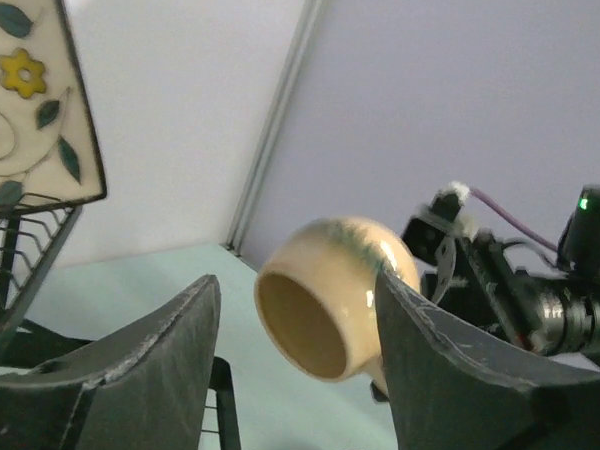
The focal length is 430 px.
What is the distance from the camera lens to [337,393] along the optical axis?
2.104 ft

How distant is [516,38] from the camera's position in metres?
0.660

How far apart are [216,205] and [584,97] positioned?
2.219 feet

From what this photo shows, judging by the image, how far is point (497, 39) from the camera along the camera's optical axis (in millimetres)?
675

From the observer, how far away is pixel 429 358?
0.282ft

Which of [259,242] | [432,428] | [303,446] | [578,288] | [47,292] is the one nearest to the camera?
[432,428]

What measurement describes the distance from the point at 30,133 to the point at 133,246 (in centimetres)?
48.5

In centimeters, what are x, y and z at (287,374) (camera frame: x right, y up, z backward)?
(-1.9, -22.4, -64.0)

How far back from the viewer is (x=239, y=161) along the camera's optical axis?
0.905 meters

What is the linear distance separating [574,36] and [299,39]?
18.74 inches

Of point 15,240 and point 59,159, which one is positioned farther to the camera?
point 15,240

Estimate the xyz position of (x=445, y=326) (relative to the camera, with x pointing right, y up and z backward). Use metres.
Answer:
(0.032, -0.022, -0.094)

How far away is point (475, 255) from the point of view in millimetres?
291

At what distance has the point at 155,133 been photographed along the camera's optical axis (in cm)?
71.0

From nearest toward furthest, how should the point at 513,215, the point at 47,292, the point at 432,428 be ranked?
1. the point at 432,428
2. the point at 47,292
3. the point at 513,215

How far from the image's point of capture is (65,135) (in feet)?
1.098

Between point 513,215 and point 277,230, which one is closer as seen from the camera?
point 513,215

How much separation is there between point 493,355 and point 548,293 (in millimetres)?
248

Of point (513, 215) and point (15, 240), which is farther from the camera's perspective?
point (513, 215)

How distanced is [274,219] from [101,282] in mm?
389

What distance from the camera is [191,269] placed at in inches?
32.13

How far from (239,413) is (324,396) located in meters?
0.143

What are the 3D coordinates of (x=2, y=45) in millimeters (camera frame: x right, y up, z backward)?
(-211, 127, -304)
